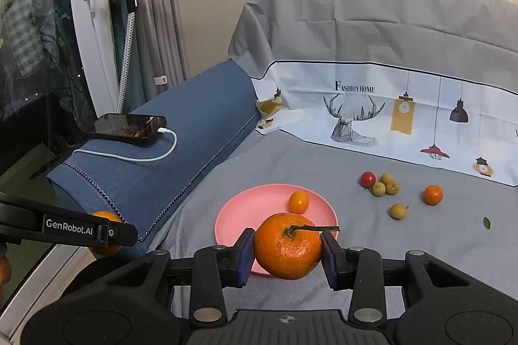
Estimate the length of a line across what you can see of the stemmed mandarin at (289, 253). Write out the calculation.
Physical size ≈ 3.4 cm
Edge pixels: (276, 213), (298, 279)
Size in pixels = √((298 − 276)² + (279 − 213)²) = 70 px
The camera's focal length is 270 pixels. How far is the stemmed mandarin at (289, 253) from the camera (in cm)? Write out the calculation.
Depth = focal length × physical size ÷ size in pixels = 270 × 3.4 ÷ 70 = 13.1 cm
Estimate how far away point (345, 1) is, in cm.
63.8
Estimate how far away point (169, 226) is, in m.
0.42
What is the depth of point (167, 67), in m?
0.98
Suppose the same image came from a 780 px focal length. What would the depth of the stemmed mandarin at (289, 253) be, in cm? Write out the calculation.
Depth = focal length × physical size ÷ size in pixels = 780 × 3.4 ÷ 70 = 37.9 cm
